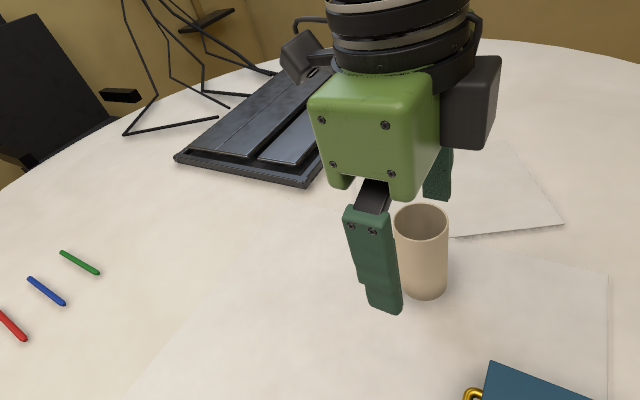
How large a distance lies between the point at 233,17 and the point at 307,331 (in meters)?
3.02

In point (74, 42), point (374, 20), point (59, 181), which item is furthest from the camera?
point (74, 42)

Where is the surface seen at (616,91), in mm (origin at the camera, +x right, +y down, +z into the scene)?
(690, -252, 782)

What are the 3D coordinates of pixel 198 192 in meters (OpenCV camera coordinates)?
(-0.318, -0.020, 0.880)

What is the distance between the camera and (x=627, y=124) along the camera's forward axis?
0.69m

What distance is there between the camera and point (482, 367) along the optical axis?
428 mm

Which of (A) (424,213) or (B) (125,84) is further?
(B) (125,84)

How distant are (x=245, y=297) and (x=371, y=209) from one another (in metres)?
0.48

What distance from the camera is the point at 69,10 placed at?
6.265ft

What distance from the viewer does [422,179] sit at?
16.0cm

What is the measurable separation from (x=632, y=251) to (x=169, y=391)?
2.352ft

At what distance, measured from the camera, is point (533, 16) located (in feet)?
6.59

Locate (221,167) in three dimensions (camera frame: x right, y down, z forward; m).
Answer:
(-0.266, -0.088, 0.906)

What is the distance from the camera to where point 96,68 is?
6.813ft

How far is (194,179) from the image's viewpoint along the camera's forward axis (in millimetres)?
933

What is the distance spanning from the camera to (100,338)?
606mm

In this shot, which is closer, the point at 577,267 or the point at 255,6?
the point at 577,267

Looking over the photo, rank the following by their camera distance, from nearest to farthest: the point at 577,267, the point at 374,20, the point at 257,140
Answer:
the point at 374,20 → the point at 577,267 → the point at 257,140

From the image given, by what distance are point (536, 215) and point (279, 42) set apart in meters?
2.96

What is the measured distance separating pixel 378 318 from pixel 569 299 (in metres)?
0.26

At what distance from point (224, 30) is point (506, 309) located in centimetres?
301.5

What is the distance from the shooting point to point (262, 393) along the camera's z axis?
468mm

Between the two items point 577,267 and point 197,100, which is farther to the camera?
point 197,100
